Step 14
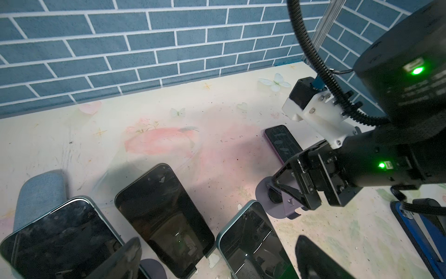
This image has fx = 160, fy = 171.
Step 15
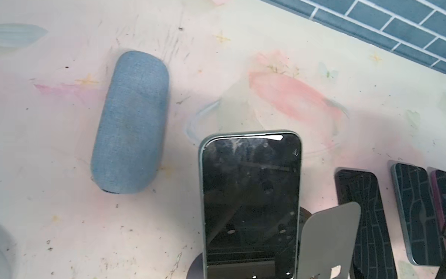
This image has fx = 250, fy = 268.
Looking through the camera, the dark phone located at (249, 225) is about 16.6 centimeters away.
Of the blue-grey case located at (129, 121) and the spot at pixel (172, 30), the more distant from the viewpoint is the spot at pixel (172, 30).
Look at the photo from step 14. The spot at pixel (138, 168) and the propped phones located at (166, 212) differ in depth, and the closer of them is the propped phones located at (166, 212).
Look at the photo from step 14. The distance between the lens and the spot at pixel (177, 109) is 45.0 centimeters.
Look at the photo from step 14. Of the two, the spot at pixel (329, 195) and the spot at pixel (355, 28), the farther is the spot at pixel (355, 28).
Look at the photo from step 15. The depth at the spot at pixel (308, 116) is 38.2 centimeters.
